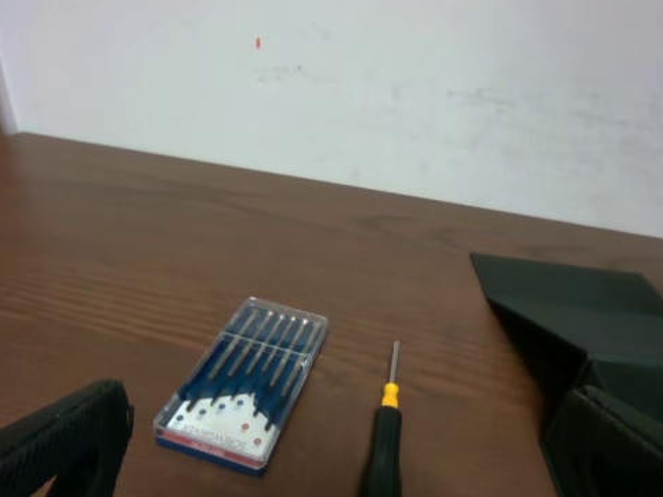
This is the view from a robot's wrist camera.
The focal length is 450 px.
to point at the black-handled screwdriver how must the gripper move in left right and up down
Use millimeters. -> 20 to the right, then 151 down
Along the approach direction, how far is the black-handled screwdriver past the fingertips? Use millimeters. -> 98
